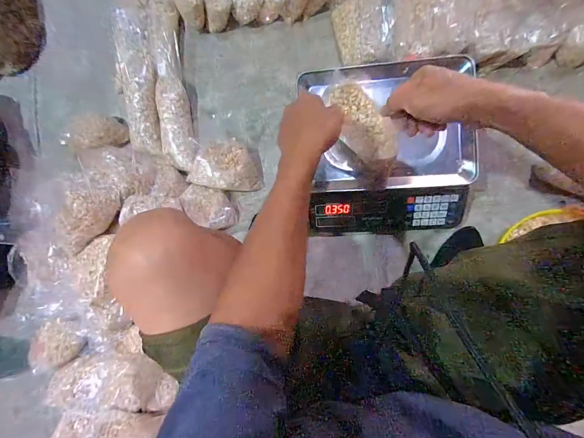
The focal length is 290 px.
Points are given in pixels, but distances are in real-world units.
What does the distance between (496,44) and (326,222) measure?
480 mm

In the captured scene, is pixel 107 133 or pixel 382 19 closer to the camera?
pixel 382 19

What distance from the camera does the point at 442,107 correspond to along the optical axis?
33.4 centimetres

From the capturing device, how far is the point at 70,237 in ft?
1.881

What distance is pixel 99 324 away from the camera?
2.177 feet

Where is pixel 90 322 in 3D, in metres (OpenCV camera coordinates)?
(-0.458, 0.235, 0.658)

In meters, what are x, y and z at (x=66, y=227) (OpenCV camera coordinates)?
(-0.445, 0.016, 0.572)

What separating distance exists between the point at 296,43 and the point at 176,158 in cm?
41.2

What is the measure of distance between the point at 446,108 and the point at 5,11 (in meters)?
1.134

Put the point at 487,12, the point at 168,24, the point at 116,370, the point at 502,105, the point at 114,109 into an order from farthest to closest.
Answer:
1. the point at 114,109
2. the point at 168,24
3. the point at 116,370
4. the point at 487,12
5. the point at 502,105

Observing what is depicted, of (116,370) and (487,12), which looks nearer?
(487,12)

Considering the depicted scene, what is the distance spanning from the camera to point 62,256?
63.3 centimetres

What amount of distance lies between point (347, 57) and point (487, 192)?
431mm

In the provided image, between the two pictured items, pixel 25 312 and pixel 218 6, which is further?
pixel 25 312

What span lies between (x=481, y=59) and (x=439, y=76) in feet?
1.231

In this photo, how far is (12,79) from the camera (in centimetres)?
80.2

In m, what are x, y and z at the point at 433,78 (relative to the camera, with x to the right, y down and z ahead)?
(0.161, -0.160, 0.335)

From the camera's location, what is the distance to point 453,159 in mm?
558

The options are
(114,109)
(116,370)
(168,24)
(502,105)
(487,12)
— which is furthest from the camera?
(114,109)

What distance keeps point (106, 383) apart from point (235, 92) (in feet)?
2.454

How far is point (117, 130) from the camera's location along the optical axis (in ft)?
2.463

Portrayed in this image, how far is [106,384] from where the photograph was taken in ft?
2.133

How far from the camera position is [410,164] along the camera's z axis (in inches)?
22.61
